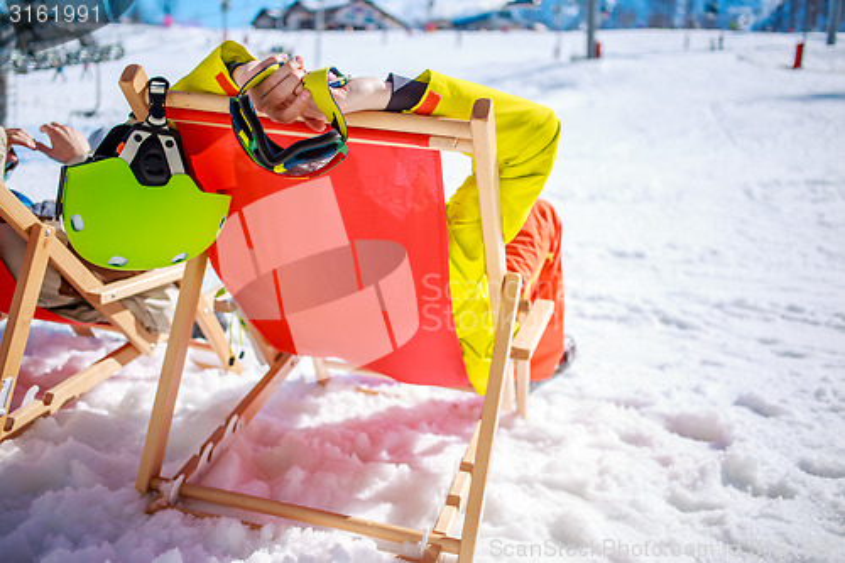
<question>Compute the depth of the point at (419, 102) in camera coordinates.</question>
<answer>1.30 m</answer>
<question>Which is nearer in depth, the ski goggle lens seen at (301, 149) or the yellow ski jacket seen at (463, 213)?</question>
<answer>the ski goggle lens</answer>
<question>Which is closer: the point at (440, 136), the point at (370, 257)?</question>
<answer>the point at (440, 136)</answer>
<question>Checking: how far is the ski goggle lens seen at (301, 149) from the yellow ski jacket seen at (463, 213)?</question>
<answer>0.35 m</answer>
<question>Estimate depth: the green ski helmet seen at (139, 198).</question>
<answer>1.41 m</answer>
